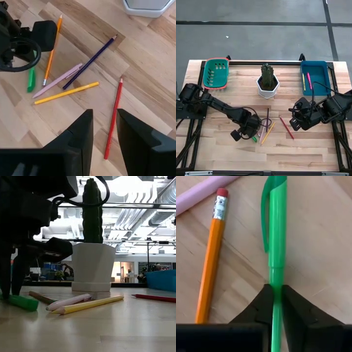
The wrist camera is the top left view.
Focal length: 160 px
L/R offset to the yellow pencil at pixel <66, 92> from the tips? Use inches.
Left by 3 in.
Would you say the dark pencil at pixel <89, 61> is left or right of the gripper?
Left.
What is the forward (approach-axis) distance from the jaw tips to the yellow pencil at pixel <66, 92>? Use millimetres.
Around 239 mm.
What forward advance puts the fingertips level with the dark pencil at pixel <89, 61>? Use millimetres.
Around 261 mm.
